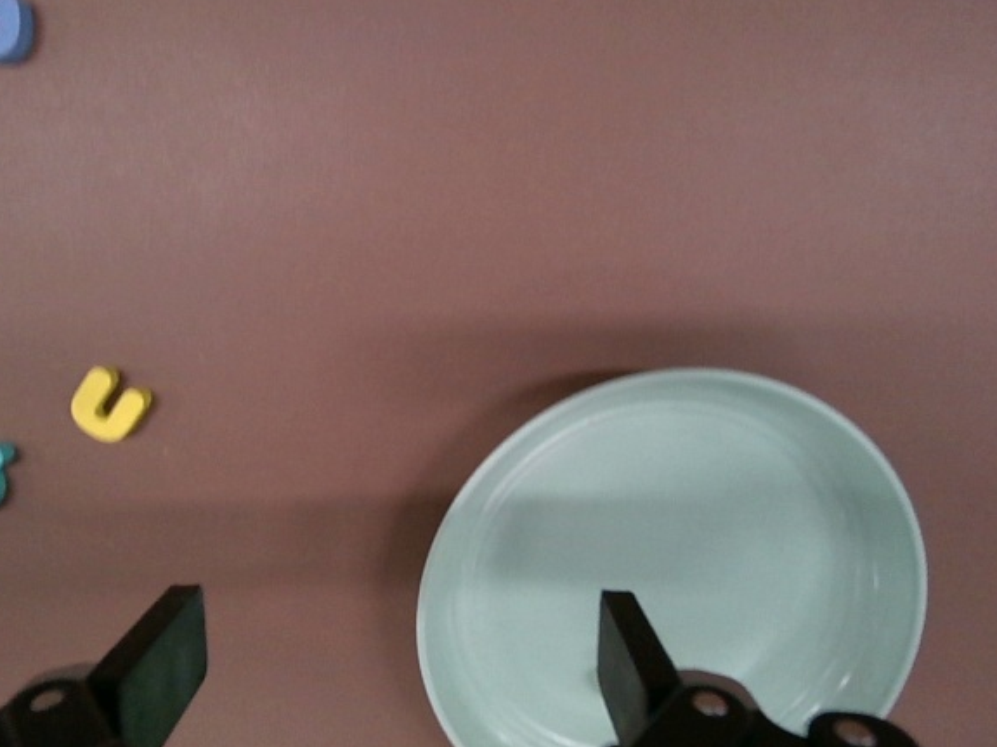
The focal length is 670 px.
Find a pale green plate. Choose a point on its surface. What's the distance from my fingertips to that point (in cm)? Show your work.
Where the fingertips would meet: at (407, 605), depth ≈ 16.4 cm
Pale green plate: at (708, 515), depth ≈ 27.1 cm
Ahead = object depth - fingertip depth = 27.1 - 16.4 = 10.7 cm
Right of the fingertips ≈ 11.5 cm
Down from the fingertips ≈ 0.3 cm
Straight-line distance = √(ahead² + right² + down²) = √(10.7² + 11.5² + 0.3²) = 15.7 cm
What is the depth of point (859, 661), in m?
0.272
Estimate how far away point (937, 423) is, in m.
0.275
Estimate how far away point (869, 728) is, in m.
0.095
